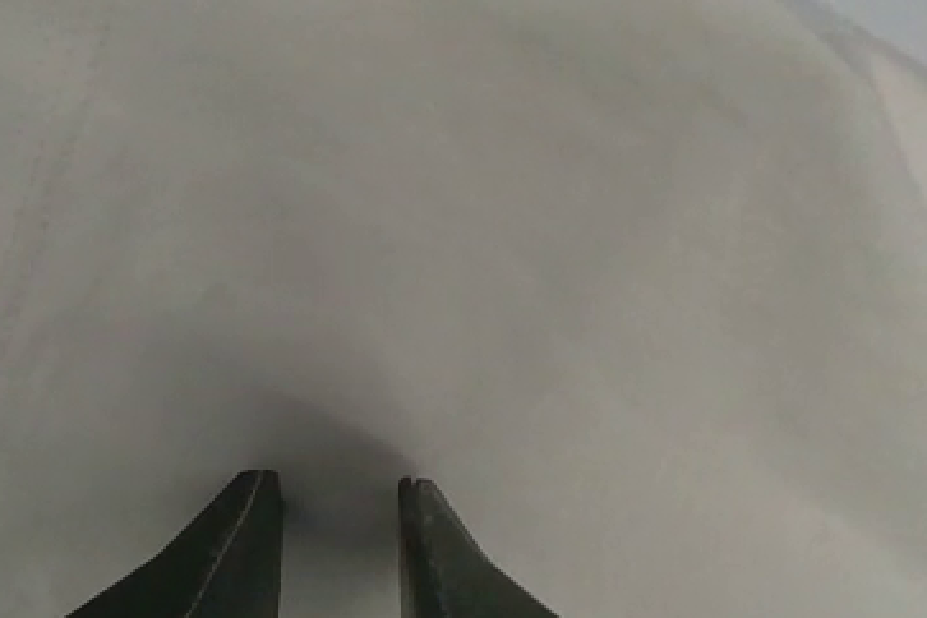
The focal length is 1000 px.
### Along the approach direction, how far is the cloth at (282, 116) past the fingertips? In centimetres, please. Return JSON.
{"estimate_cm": 3.3}

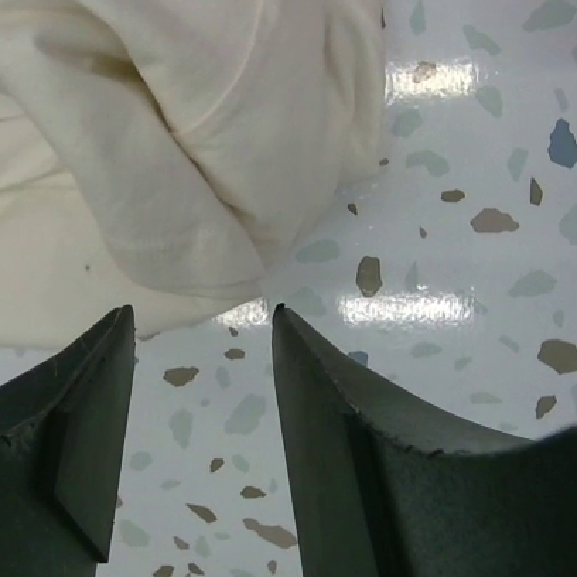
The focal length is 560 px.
### Along the approach direction, how far is the cream cloth at (149, 108) past the fingertips? In centimetres, please. Return JSON.
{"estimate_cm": 5.6}

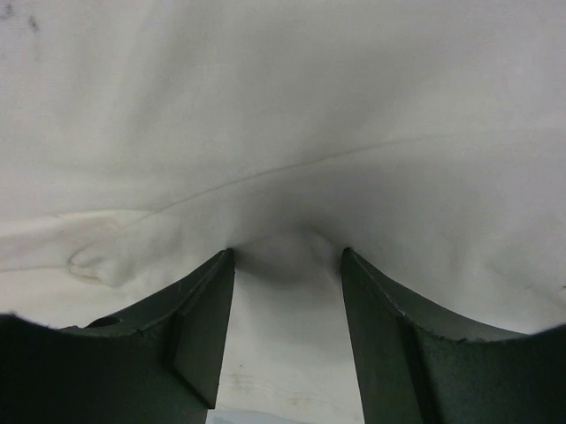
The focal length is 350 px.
### Along the approach direction, how far is the cloth at (287, 132) past the fingertips? In centimetres, please. Return JSON.
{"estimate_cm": 2.9}

